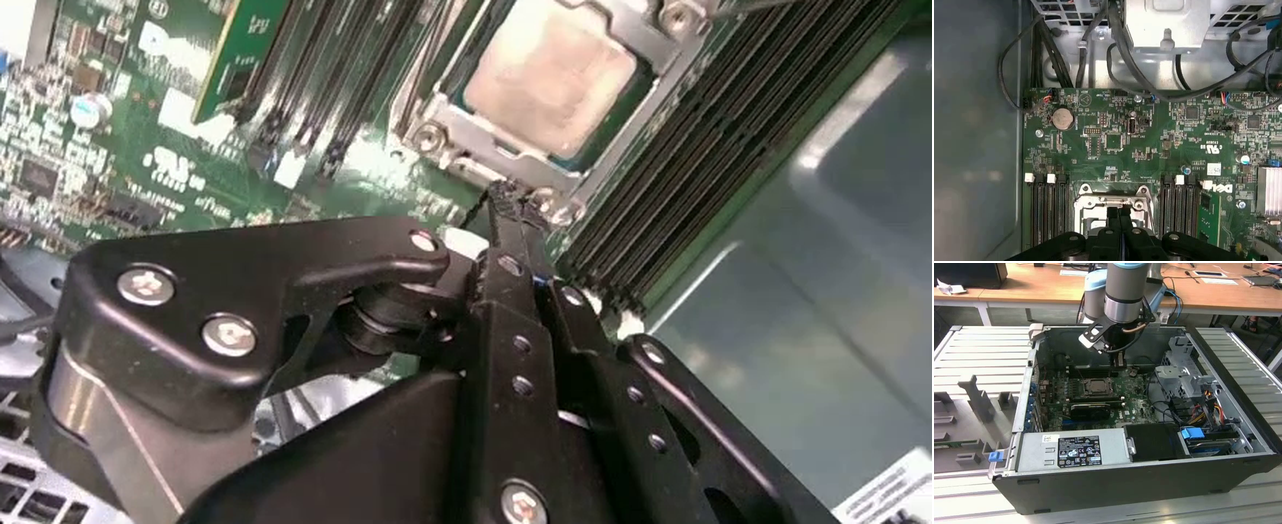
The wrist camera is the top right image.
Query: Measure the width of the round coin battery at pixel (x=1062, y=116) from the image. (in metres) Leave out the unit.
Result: 0.021
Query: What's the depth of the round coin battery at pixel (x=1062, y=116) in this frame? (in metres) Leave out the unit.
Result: 0.203
